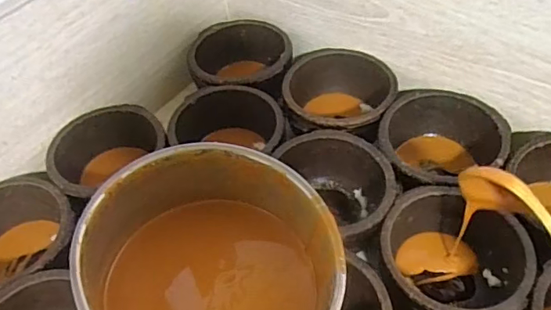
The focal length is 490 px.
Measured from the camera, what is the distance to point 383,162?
0.556 meters

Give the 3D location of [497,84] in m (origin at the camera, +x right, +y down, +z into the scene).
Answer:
(0.263, -0.084, 0.592)

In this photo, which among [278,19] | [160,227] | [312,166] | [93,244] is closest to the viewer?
[93,244]

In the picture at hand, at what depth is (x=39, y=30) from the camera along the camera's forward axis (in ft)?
1.762

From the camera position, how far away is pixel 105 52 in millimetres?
627

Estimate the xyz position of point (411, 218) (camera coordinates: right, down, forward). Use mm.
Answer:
(150, 70, 543)

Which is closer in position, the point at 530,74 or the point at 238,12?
the point at 530,74

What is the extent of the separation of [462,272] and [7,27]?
54.5 cm

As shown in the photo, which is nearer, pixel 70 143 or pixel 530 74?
pixel 530 74

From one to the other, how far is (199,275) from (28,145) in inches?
11.21

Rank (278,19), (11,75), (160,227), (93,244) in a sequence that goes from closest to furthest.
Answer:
1. (93,244)
2. (160,227)
3. (11,75)
4. (278,19)

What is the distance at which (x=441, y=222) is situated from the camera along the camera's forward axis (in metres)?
0.558

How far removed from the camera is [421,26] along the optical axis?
0.598 metres

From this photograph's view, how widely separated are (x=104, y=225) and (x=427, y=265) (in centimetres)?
34.7

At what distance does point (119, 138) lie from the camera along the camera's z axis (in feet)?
2.191

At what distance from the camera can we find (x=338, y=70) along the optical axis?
694 millimetres

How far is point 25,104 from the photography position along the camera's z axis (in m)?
0.566

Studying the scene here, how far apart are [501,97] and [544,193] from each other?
123mm

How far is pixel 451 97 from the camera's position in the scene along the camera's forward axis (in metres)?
0.614

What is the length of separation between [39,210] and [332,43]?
448mm

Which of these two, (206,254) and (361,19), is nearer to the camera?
(206,254)

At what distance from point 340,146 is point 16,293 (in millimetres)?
382

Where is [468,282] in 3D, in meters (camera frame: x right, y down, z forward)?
(0.210, 0.139, 0.534)
